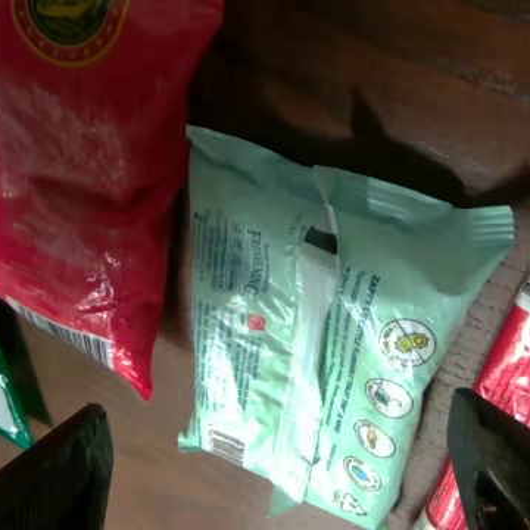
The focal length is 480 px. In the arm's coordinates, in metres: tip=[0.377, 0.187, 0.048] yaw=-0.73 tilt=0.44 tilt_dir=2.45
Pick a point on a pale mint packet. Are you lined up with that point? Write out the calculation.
Pale mint packet: at (342, 265)
Going straight down, the gripper lands at: (330, 339)
Error right in the image ≈ 0.002 m
Error up in the image ≈ 0.023 m
Image right, in the arm's axes = (cos(yaw), sin(yaw)) = (cos(-0.73), sin(-0.73)) = (0.745, -0.667)
Image up, in the arm's axes = (-sin(yaw), cos(yaw)) = (0.667, 0.745)
Move = error right · image right + error up · image up = 0.002 · (0.745, -0.667) + 0.023 · (0.667, 0.745) = (0.017, 0.016) m
Target = tip + move = (0.377, 0.187) + (0.017, 0.016) = (0.394, 0.203) m
Length of the move = √(0.017² + 0.016²) = 0.023 m
Lined up (within 0.02 m)? 0.023 ≥ 0.02, so no
